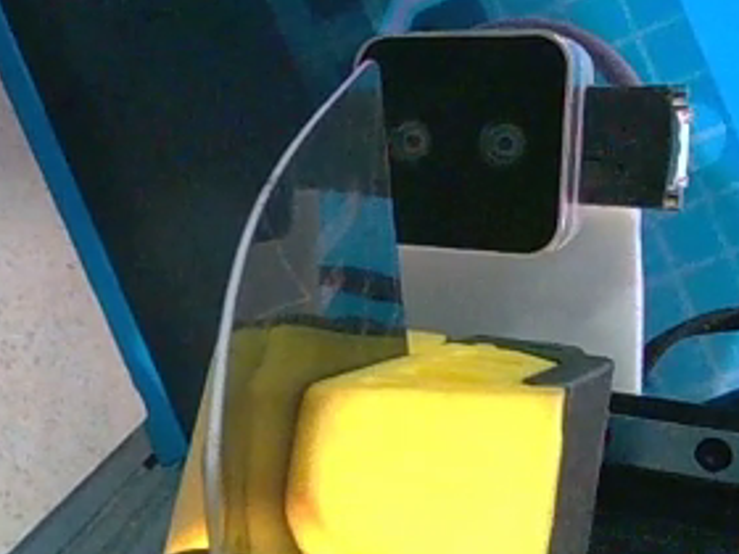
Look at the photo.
Prompt: How far into the scene is pixel <552, 515>, counting from the camera? (Unit: centimetres) No need to be exact. Digits only.
Response: 13

Prompt: How far does the camera sit from pixel <117, 35>? (Unit: centimetres) No need to be exact. Digits only.
Response: 69

Prompt: Where along the depth axis is pixel <703, 67>, counting from the camera? (Unit: centimetres) No need to be exact. Digits only.
Response: 67

Prompt: Can you tell me whether pixel <38, 418> or pixel <130, 465> is closer to the camera?
Response: pixel <38, 418>

Prompt: Along the viewing direction, how far away is pixel <265, 315>? (Unit: centimetres) No need to be exact. Digits only.
Response: 11

